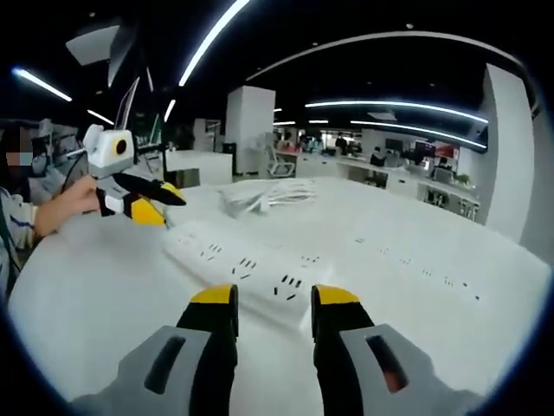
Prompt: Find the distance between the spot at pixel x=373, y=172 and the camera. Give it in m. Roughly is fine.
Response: Estimated at 2.43 m.

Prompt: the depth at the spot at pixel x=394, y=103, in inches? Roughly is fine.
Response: It's about 120 in away.

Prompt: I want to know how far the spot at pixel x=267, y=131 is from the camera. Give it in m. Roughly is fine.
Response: It's about 4.34 m away.

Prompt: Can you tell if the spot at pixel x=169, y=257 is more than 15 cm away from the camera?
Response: Yes

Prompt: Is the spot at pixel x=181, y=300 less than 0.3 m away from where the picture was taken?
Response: Yes

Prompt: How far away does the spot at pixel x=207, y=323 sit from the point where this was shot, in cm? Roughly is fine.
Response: Roughly 7 cm from the viewpoint.

